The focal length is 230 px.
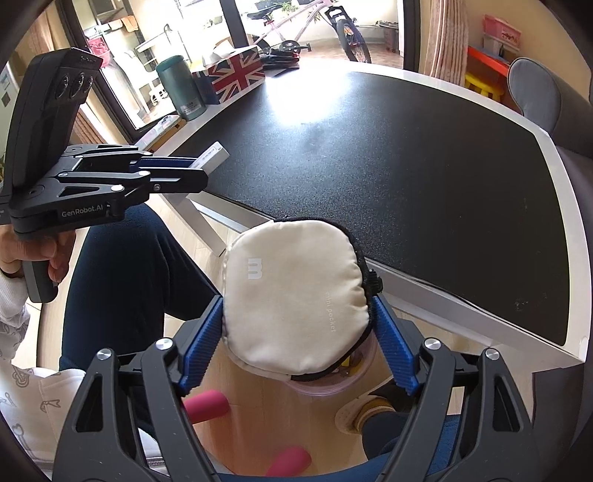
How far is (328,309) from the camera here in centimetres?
10.2

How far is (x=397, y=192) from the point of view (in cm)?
21.6

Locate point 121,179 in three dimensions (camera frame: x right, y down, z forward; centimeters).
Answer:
(-10.3, -3.6, 10.2)

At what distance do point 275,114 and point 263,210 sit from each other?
21.1 centimetres

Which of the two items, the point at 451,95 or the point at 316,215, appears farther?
the point at 451,95

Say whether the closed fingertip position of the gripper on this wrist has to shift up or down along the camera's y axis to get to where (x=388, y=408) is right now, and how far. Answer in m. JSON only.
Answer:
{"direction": "down", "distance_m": 0.297}

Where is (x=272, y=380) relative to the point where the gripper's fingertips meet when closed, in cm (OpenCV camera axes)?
(-6.6, 34.0, 40.2)

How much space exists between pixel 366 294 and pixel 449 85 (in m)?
0.57

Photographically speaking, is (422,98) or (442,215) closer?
(442,215)

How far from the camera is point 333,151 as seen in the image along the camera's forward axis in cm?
26.5

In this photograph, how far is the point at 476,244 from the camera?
0.17 meters

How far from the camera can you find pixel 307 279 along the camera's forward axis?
10.9 centimetres

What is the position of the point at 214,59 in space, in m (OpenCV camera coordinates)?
(-0.187, -0.417, 0.376)

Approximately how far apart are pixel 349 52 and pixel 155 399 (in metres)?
1.73

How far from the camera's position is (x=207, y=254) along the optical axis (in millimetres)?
790

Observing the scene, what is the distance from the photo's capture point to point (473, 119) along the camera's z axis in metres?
0.27

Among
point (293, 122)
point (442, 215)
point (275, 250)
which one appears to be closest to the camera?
point (275, 250)

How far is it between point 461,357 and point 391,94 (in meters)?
0.43

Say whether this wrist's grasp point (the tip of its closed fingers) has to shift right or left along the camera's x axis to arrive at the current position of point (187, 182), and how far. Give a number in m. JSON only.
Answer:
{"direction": "left", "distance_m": 0.076}

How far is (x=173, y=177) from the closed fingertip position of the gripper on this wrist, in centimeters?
11.6

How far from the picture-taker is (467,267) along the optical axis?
6.37 inches

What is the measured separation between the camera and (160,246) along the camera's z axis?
26.8 centimetres

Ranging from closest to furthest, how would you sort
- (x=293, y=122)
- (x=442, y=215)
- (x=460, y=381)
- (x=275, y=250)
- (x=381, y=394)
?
(x=460, y=381) < (x=275, y=250) < (x=442, y=215) < (x=293, y=122) < (x=381, y=394)

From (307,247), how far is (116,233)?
0.22 m

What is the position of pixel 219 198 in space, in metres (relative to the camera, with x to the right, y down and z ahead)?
(-0.093, -0.051, 0.262)

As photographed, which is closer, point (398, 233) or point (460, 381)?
point (460, 381)

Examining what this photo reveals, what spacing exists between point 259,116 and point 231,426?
757 mm
